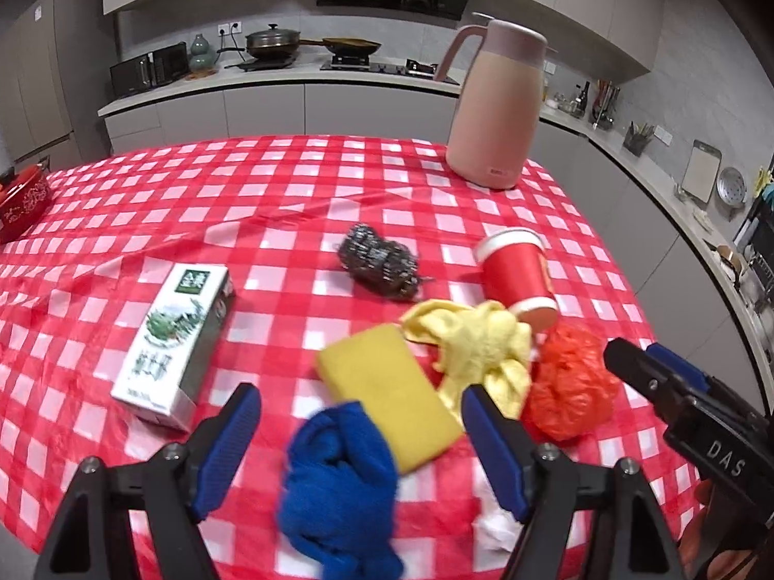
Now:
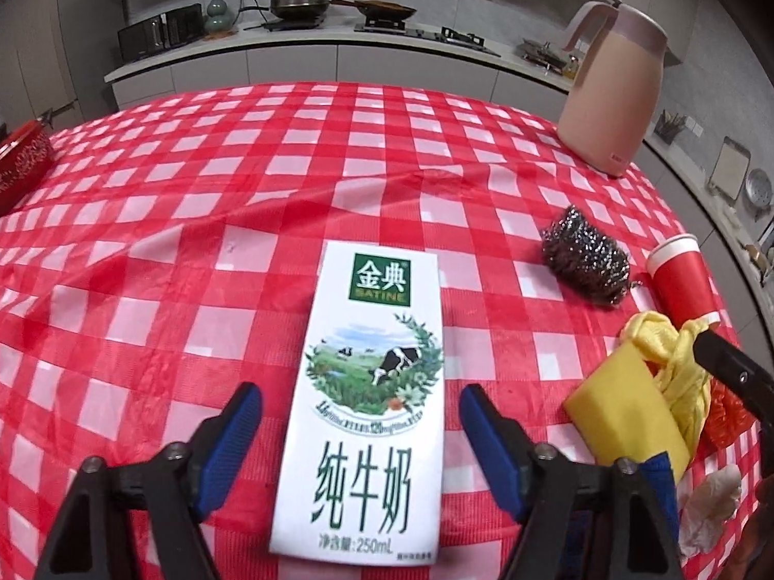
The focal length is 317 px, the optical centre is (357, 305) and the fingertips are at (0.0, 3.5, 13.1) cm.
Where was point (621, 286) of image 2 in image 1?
[404, 280]
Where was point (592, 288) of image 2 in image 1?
[380, 284]
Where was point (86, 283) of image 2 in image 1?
[70, 288]
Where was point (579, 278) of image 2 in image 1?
[368, 277]
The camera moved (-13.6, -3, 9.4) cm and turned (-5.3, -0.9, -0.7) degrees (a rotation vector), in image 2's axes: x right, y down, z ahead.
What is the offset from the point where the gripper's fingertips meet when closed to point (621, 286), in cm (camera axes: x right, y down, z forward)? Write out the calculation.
Match in image 1: (404, 280)
Lens distortion: too large to triangulate
Estimated depth: about 15.9 cm
Right of the camera: about 18.0 cm
Down from the camera: about -1.3 cm
From the fingertips = (right, down, depth) - fingertips = (18.0, -1.3, 15.9) - (0.0, 3.5, 13.1) = (18.0, -4.8, 2.8) cm
Is that point where the fingertips would close? no
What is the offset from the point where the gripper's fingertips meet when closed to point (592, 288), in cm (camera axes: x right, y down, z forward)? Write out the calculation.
Match in image 1: (380, 284)
Lens distortion: too large to triangulate
Estimated depth: about 16.9 cm
Right of the camera: about 15.8 cm
Down from the camera: about -1.2 cm
From the fingertips = (right, down, depth) - fingertips = (15.8, -1.2, 16.9) - (0.0, 3.5, 13.1) = (15.8, -4.7, 3.8) cm
Is that point where the fingertips would close? no
